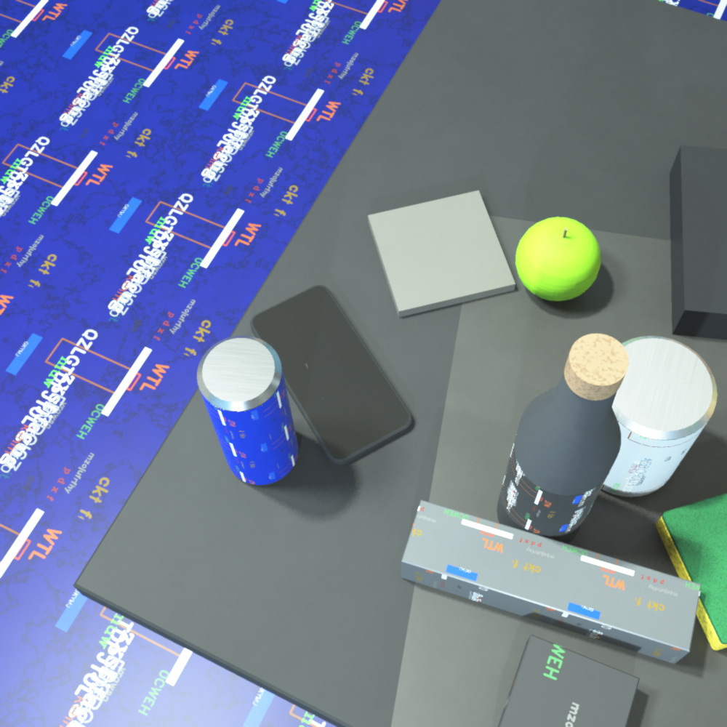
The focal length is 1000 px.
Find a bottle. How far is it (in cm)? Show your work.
Location: (565, 444)
Edge pixels: (521, 419), (620, 449)
Size in the image = √((620 − 521)² + (449 − 419)²) = 103 px
True size ≈ 5.9 cm
Distance from the camera = focal length × true size ÷ size in the image = 1000 × 5.9 ÷ 103 = 57.3 cm
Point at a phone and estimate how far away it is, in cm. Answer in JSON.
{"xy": [332, 374], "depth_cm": 75.7}
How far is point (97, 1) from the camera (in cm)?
217.9
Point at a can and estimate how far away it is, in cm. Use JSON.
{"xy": [658, 413], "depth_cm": 62.4}
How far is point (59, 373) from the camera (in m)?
1.752
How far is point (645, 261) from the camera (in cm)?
80.7
